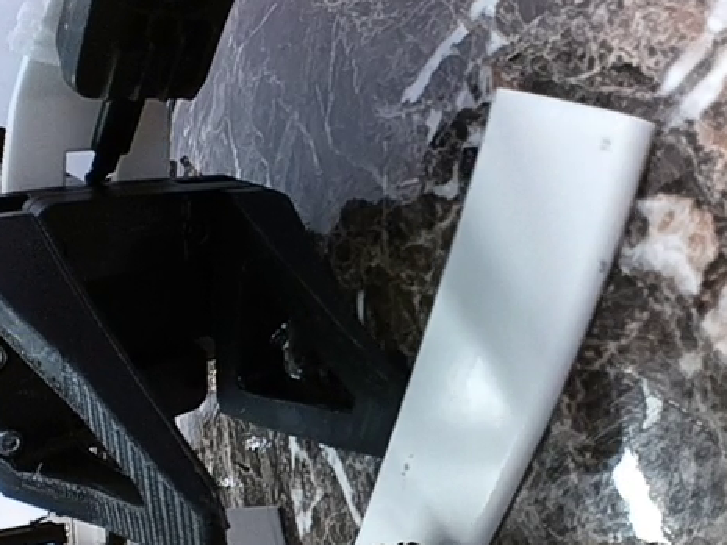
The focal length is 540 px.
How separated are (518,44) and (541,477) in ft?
0.253

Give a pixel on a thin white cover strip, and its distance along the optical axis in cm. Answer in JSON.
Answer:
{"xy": [527, 309], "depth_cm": 7.9}

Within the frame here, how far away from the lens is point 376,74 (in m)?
0.140

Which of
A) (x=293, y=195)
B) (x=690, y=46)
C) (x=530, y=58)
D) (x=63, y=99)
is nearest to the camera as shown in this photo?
(x=690, y=46)

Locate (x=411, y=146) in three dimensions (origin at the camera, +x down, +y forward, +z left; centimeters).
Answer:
(-2.9, 12.1, -1.1)

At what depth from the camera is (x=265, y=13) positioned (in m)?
0.263

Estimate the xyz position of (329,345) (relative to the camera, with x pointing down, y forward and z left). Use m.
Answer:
(0.016, 0.116, 0.008)

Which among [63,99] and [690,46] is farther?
[63,99]

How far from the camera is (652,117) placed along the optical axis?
66 millimetres

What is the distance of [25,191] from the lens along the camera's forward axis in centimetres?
12.0

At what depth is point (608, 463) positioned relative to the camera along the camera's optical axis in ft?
0.218

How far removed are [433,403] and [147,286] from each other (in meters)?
0.081

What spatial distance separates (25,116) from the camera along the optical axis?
0.379 ft

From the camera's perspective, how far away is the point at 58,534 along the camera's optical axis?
35.03 inches

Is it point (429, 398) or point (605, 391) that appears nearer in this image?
point (605, 391)

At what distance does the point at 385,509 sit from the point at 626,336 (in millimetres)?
65

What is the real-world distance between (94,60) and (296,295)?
70mm

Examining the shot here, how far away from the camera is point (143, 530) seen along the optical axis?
3.05 inches
